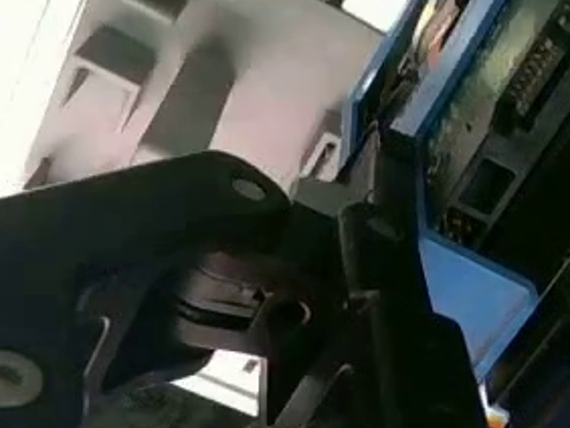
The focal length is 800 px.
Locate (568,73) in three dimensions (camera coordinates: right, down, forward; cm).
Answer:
(4.4, -2.2, 12.1)

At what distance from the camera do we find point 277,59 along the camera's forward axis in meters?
0.483

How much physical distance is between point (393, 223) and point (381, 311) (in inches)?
1.08

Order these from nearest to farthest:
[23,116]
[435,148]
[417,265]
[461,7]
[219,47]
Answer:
[417,265]
[435,148]
[461,7]
[219,47]
[23,116]

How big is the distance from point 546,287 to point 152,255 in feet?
0.230

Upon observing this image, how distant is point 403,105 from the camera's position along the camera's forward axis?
17.9 cm

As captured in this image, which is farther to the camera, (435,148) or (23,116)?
(23,116)

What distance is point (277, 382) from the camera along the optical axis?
4.41 inches

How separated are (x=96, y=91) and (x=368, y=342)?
43.7 cm

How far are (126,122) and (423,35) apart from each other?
33.9 centimetres

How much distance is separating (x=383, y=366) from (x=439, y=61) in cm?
9.3

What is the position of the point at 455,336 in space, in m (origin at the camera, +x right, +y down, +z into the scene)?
(0.021, 0.015, 0.095)

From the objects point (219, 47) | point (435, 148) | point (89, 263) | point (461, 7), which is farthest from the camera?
point (219, 47)

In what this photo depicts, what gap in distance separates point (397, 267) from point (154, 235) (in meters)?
0.033

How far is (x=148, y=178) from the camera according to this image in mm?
107

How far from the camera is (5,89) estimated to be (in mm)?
515

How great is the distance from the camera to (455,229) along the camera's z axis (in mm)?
135

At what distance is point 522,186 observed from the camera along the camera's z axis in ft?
0.424

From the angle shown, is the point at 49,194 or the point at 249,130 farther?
the point at 249,130

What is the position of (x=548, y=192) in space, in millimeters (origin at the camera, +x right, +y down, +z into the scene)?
(43, -4, 128)

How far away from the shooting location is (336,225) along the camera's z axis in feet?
0.392

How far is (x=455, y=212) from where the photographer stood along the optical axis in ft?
0.440

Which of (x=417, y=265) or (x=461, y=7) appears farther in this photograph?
(x=461, y=7)
